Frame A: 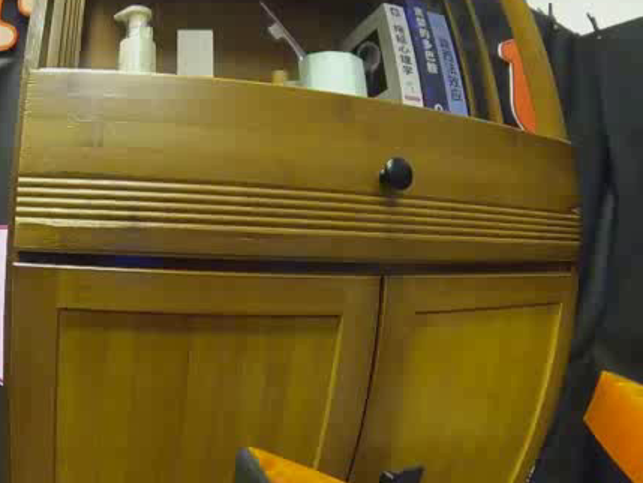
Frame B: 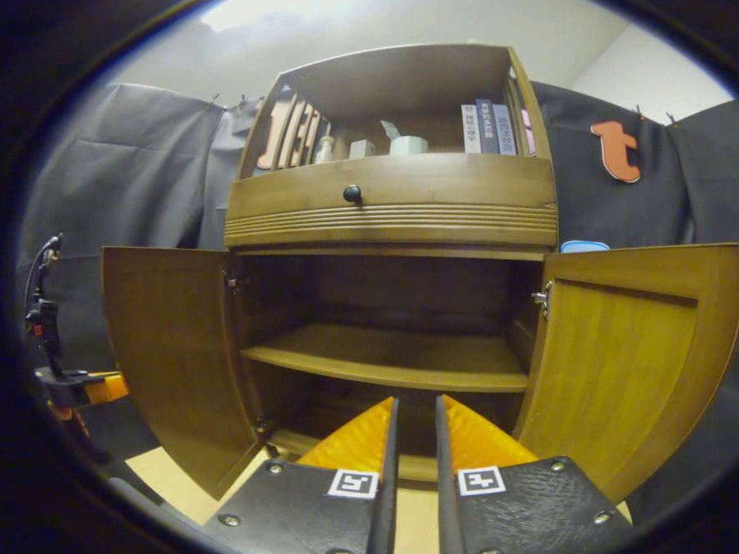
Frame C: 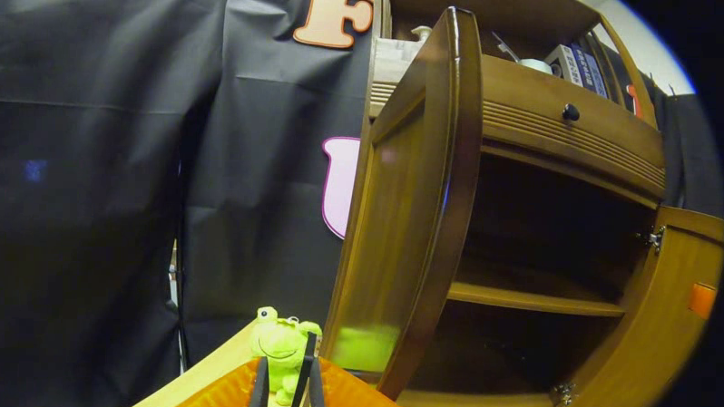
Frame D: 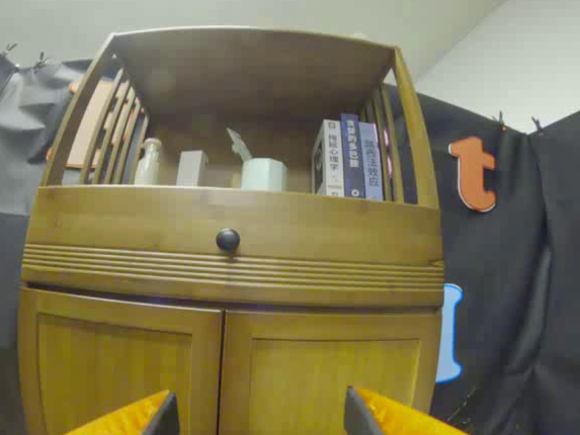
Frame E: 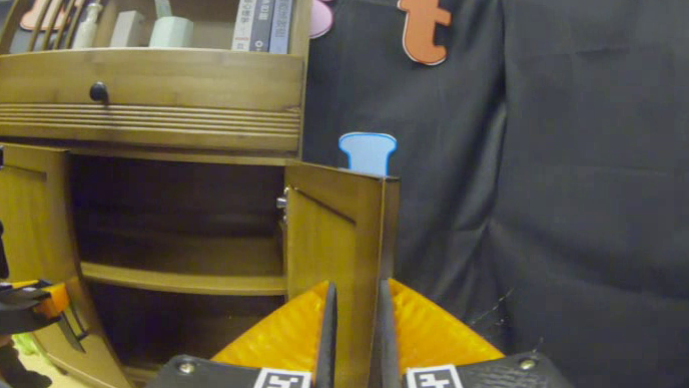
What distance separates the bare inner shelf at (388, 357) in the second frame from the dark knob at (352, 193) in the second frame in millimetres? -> 314 mm
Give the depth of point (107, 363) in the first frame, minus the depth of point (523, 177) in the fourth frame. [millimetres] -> -613 mm
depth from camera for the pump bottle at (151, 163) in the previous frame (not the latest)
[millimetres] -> 572 mm
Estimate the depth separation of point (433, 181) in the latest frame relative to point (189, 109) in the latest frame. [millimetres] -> 468 mm
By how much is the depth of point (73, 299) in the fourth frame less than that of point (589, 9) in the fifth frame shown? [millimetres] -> 245 mm
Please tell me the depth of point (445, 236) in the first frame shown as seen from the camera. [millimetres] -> 396 mm
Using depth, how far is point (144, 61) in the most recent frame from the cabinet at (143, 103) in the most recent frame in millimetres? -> 63 mm
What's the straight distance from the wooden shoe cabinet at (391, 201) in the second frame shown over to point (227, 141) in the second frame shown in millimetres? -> 754 mm
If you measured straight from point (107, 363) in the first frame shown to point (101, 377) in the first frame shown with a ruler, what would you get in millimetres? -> 12 mm
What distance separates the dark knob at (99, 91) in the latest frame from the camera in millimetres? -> 288 mm
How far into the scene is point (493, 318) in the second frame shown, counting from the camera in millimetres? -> 565 mm
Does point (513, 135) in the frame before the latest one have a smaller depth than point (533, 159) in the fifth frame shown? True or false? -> false
